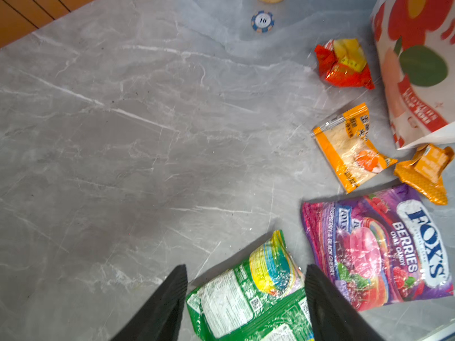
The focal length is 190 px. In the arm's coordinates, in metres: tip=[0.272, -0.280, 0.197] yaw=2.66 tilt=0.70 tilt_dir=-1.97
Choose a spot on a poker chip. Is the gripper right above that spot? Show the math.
Poker chip: at (262, 20)
Going straight down, the gripper lands at: (253, 237)
Error right in the image ≈ 0.020 m
Error up in the image ≈ 0.340 m
Image right, in the arm's axes = (cos(yaw), sin(yaw)) = (cos(2.66), sin(2.66)) = (-0.886, 0.463)
Image up, in the arm's axes = (-sin(yaw), cos(yaw)) = (-0.463, -0.886)
Move = error right × image right + error up × image up = 0.020 × (-0.886, 0.463) + 0.340 × (-0.463, -0.886) = (-0.175, -0.292) m
New position = tip + move = (0.272, -0.280) + (-0.175, -0.292) = (0.097, -0.572) m
Distance to move = √((-0.175)² + (-0.292)²) = 0.340 m
Lined up (within 0.02 m)? 0.340 ≥ 0.02, so no
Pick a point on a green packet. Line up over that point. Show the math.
Green packet: at (250, 304)
Going straight down, the gripper lands at: (253, 237)
Error right in the image ≈ -0.003 m
Error up in the image ≈ -0.069 m
Image right, in the arm's axes = (cos(yaw), sin(yaw)) = (cos(2.66), sin(2.66)) = (-0.886, 0.463)
Image up, in the arm's axes = (-sin(yaw), cos(yaw)) = (-0.463, -0.886)
Move = error right × image right + error up × image up = -0.003 × (-0.886, 0.463) + (-0.069) × (-0.463, -0.886) = (0.035, 0.060) m
New position = tip + move = (0.272, -0.280) + (0.035, 0.060) = (0.307, -0.220) m
Distance to move = √(0.035² + 0.060²) = 0.069 m
Lined up before the move (within 0.02 m)? 0.069 ≥ 0.02, so no
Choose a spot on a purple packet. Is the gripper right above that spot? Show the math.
Purple packet: at (373, 236)
Going straight down, the gripper lands at: (253, 237)
Error right in the image ≈ 0.143 m
Error up in the image ≈ 0.006 m
Image right, in the arm's axes = (cos(yaw), sin(yaw)) = (cos(2.66), sin(2.66)) = (-0.886, 0.463)
Image up, in the arm's axes = (-sin(yaw), cos(yaw)) = (-0.463, -0.886)
Move = error right × image right + error up × image up = 0.143 × (-0.886, 0.463) + 0.006 × (-0.463, -0.886) = (-0.129, 0.061) m
New position = tip + move = (0.272, -0.280) + (-0.129, 0.061) = (0.143, -0.219) m
Distance to move = √((-0.129)² + 0.061²) = 0.143 m
Lined up (within 0.02 m)? 0.143 ≥ 0.02, so no
